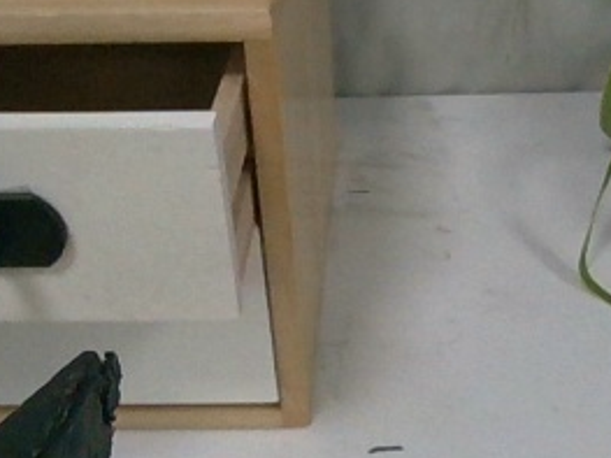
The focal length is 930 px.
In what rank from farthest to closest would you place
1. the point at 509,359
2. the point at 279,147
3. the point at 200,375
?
the point at 509,359 → the point at 200,375 → the point at 279,147

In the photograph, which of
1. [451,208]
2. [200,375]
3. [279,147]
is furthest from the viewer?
[451,208]

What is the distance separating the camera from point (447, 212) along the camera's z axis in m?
0.579

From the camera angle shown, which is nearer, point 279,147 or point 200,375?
point 279,147

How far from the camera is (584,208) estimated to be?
0.571 metres

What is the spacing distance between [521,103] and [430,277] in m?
0.221

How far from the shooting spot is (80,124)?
287 mm

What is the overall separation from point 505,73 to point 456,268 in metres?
0.218

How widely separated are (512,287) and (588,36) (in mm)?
245

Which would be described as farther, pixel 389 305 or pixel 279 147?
pixel 389 305

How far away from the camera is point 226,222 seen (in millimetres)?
304

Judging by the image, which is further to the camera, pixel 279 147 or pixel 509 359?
pixel 509 359

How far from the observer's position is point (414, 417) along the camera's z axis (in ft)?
1.454

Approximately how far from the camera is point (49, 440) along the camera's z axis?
90mm

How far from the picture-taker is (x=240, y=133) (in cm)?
32.7

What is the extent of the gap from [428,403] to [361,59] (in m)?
0.319

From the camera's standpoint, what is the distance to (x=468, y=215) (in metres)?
0.575

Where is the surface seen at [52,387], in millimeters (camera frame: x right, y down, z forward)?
(-26, 16, 98)

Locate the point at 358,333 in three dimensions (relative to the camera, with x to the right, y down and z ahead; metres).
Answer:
(0.029, 0.055, 0.494)

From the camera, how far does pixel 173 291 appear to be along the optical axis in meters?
0.322

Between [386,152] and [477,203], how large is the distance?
8.6 centimetres

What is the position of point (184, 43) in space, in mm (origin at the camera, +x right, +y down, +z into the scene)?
(-43, -67, 330)

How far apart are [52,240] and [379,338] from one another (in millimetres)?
227
